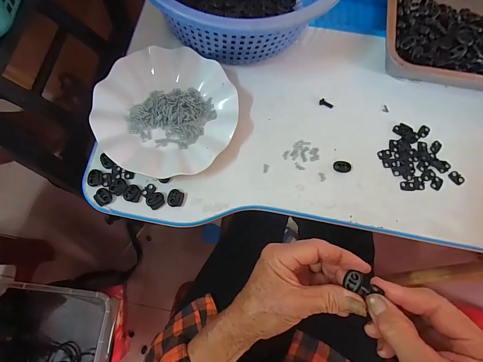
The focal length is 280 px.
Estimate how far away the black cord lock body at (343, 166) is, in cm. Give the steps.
Edges: (332, 165), (352, 167)
Real size ~ 2.5 cm
Size in pixels = sqrt((352 - 332)**2 + (167 - 165)**2) = 20 px
Depth = focal length * real size / size in pixels = 280 * 2.5 / 20 = 35.0 cm
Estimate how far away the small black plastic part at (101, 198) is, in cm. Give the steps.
Edges: (96, 202), (110, 191)
Real size ~ 2.2 cm
Size in pixels = sqrt((110 - 96)**2 + (202 - 191)**2) = 18 px
Depth = focal length * real size / size in pixels = 280 * 2.2 / 18 = 34.2 cm
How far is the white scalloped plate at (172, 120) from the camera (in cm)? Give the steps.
Edges: (88, 116), (238, 116)
Real size ~ 19.7 cm
Size in pixels = 238 - 88 = 150 px
Depth = focal length * real size / size in pixels = 280 * 19.7 / 150 = 36.8 cm
